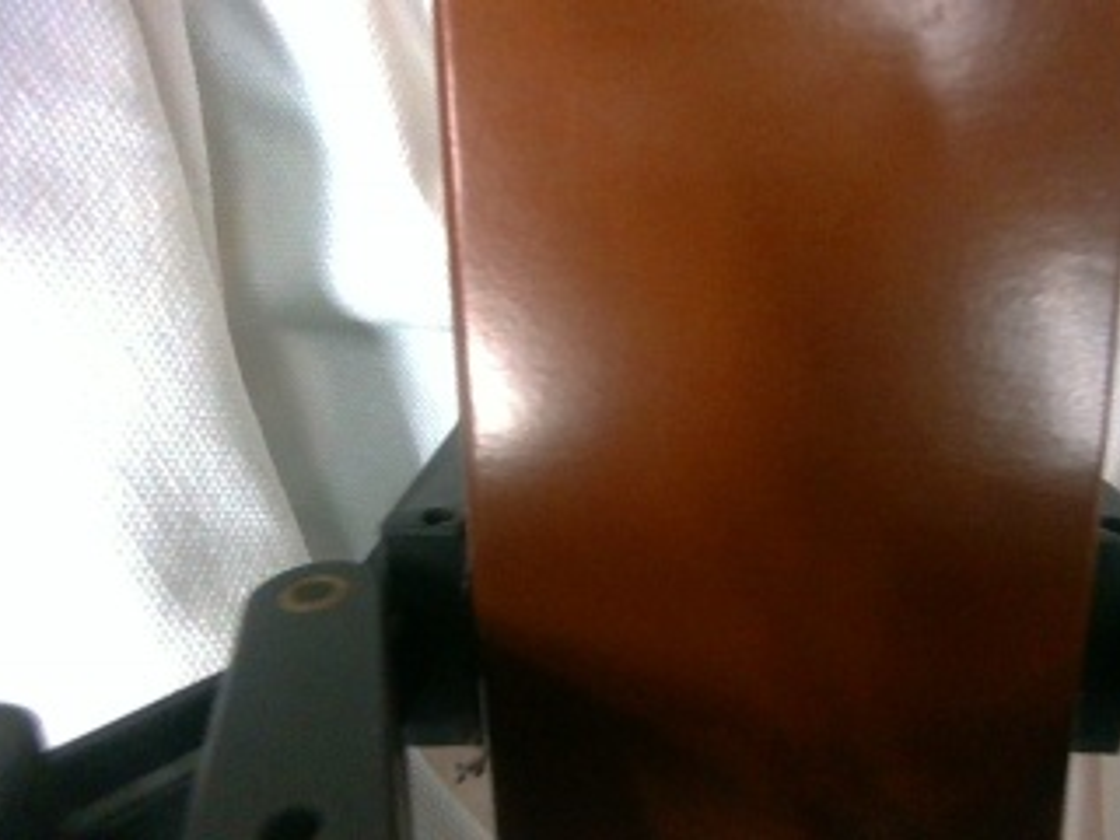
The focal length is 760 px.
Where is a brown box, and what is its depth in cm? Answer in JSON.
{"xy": [785, 421], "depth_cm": 6.6}
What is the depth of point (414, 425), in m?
0.123
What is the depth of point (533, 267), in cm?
6.5
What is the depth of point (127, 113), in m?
0.086
